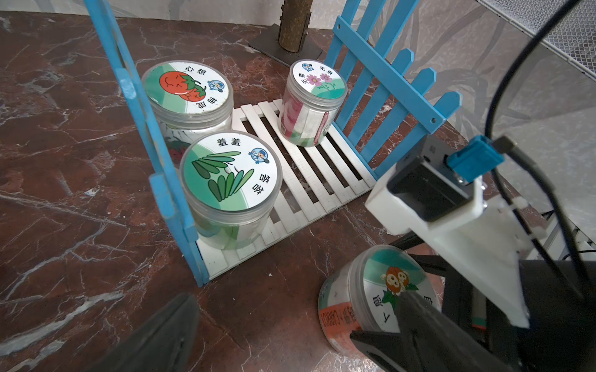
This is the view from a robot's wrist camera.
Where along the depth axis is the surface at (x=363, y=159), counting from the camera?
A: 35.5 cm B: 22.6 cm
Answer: A
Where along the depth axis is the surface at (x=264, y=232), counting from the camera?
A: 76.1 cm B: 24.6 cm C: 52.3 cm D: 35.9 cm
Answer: B
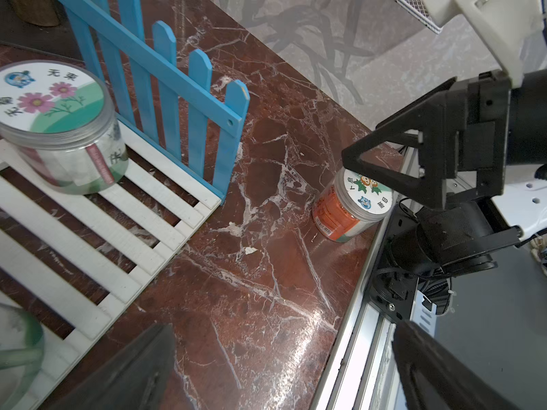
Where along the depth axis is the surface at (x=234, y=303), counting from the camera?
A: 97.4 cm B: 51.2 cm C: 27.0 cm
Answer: C
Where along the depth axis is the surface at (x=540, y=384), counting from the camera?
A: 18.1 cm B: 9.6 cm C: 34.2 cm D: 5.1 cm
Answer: C
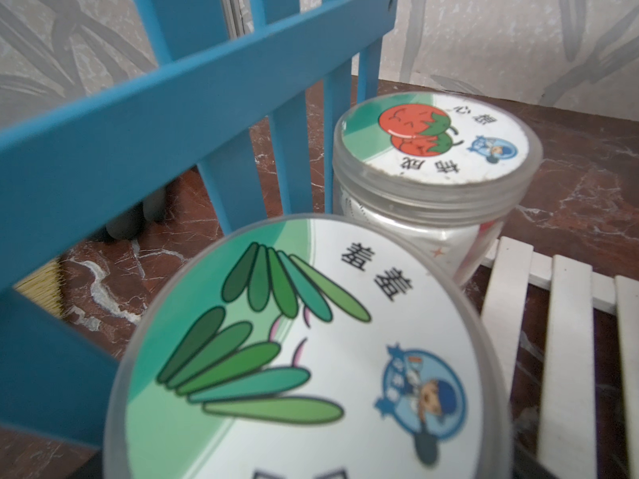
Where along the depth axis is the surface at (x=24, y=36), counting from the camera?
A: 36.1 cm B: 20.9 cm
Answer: A
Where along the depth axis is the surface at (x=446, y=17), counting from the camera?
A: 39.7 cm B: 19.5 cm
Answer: A
